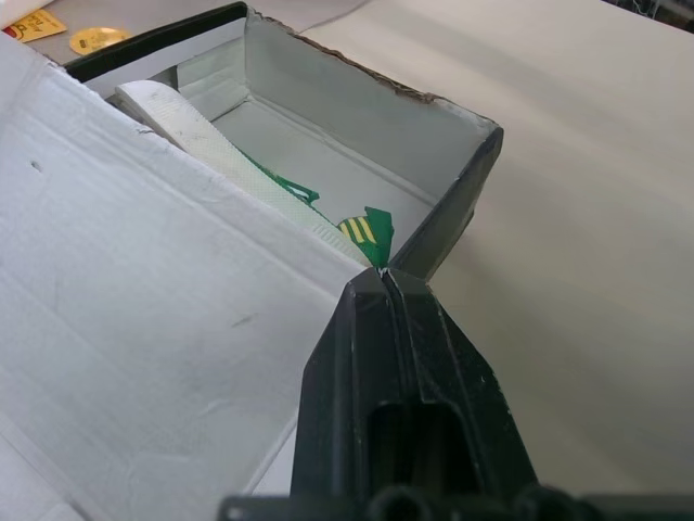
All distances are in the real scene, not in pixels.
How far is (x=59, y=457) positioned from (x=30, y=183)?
3.38 inches

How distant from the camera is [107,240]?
125mm

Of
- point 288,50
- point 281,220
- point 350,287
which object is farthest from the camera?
point 288,50

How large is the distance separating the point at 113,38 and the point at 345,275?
12.87 inches

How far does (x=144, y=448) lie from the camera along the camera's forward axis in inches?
4.30

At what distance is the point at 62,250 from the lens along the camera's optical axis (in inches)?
5.10

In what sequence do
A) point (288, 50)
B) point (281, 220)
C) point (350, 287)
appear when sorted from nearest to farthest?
point (350, 287), point (281, 220), point (288, 50)

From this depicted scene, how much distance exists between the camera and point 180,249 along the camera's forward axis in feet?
0.386

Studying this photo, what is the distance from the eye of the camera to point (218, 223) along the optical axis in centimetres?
11.7

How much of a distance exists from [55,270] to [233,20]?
0.186 m

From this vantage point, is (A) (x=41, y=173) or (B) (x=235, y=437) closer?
(B) (x=235, y=437)

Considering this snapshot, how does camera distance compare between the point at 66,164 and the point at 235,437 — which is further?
the point at 66,164

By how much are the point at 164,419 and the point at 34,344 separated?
0.050 meters

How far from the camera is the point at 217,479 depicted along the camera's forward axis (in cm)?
10.1

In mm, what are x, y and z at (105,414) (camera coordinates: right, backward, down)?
(-65, -115, 41)

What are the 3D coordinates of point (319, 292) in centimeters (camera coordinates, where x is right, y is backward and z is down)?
(-0.6, -10.3, 0.7)

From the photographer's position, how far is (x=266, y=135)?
27.3 centimetres

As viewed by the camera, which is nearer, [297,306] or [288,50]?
[297,306]

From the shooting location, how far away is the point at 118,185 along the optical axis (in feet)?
0.429

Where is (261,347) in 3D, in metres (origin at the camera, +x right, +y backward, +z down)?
(-0.020, -0.105, 0.021)

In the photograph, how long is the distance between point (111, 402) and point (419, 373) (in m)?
0.094

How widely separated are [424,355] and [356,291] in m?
0.019

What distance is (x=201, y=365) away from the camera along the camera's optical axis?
0.357 ft
